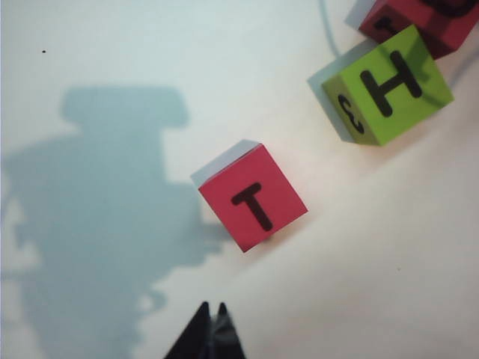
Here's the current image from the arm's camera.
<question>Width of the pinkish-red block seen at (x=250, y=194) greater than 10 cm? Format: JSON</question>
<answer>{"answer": false}</answer>
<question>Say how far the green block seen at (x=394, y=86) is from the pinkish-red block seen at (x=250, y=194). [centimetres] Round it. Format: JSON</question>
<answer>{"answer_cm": 11}</answer>
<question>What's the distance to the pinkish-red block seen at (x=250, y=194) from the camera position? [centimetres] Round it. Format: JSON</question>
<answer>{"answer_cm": 21}</answer>
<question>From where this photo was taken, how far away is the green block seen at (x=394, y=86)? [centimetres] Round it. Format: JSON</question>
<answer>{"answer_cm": 20}</answer>
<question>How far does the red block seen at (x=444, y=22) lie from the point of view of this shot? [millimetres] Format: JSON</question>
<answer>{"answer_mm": 202}</answer>
